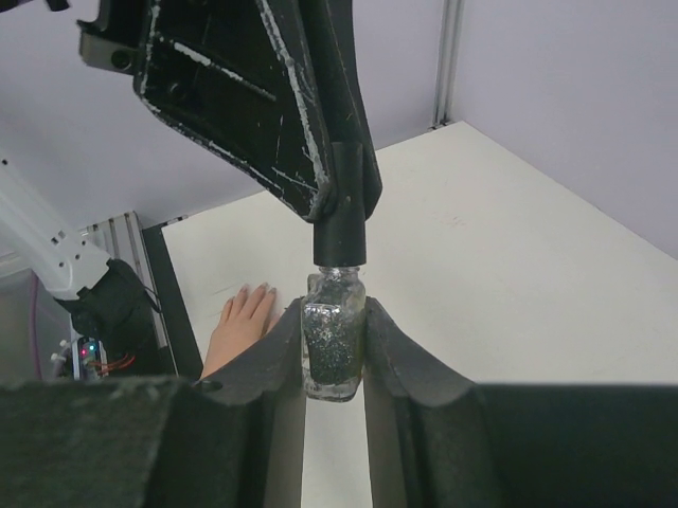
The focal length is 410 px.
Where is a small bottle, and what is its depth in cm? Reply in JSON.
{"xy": [333, 306], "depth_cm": 11.5}
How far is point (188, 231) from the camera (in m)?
0.747
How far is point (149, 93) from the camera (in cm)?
13.6
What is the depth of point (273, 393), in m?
0.069
